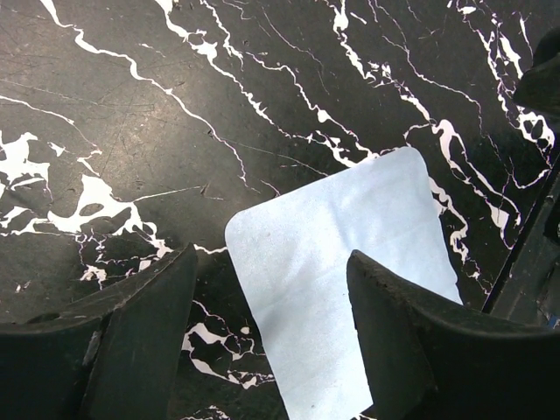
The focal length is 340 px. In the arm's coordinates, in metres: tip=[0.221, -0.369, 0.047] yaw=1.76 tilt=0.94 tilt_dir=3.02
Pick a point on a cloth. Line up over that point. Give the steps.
Cloth: pixel (306, 262)
Spot straight below the gripper: (248, 249)
Gap right in the picture ≈ 0.034 m
Gap up in the picture ≈ -0.009 m
Picture right, in the arm's axes = (cos(yaw), sin(yaw)) = (cos(1.76), sin(1.76)) = (-0.188, 0.982)
Picture up, in the arm's axes = (-sin(yaw), cos(yaw)) = (-0.982, -0.188)
Move = gap right × picture right + gap up × picture up = 0.034 × (-0.188, 0.982) + (-0.009) × (-0.982, -0.188) = (0.002, 0.035) m
Goal = tip + move = (0.221, -0.369) + (0.002, 0.035) = (0.223, -0.334) m
Distance to move = √(0.002² + 0.035²) = 0.035 m
Lined up before moving (within 0.02 m)? 0.035 ≥ 0.02, so no
